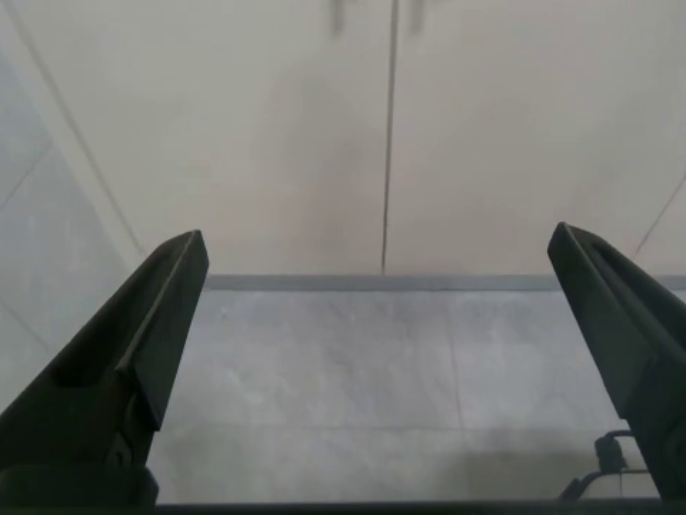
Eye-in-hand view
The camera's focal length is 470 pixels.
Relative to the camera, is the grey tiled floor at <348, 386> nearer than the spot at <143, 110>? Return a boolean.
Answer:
false
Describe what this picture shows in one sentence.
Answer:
A gripper with dark jaws is in front of pale cabinet doors and a grey tiled floor, with a dark cable at the lower right.
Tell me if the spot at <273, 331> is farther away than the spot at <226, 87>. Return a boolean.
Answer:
true
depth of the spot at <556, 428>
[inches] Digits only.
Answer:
27.9
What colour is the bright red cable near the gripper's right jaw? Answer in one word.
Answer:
Black
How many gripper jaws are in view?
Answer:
There are two gripper jaws in view.
